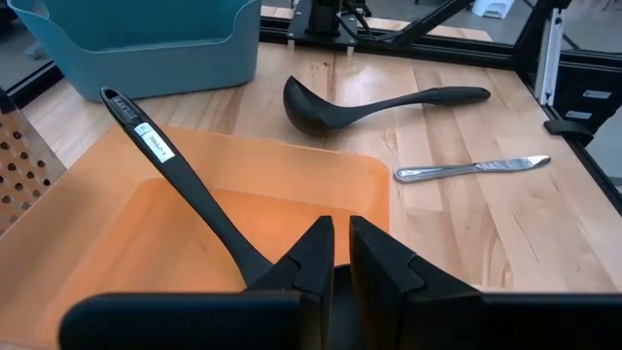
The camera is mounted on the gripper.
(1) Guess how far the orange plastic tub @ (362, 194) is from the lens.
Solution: Its depth is about 33.1 centimeters.
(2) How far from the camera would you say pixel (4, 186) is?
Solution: 23.7 centimeters or so.
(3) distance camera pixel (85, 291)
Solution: Around 24.6 centimeters.
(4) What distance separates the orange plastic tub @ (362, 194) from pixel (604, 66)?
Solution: I get 57.5 centimeters.
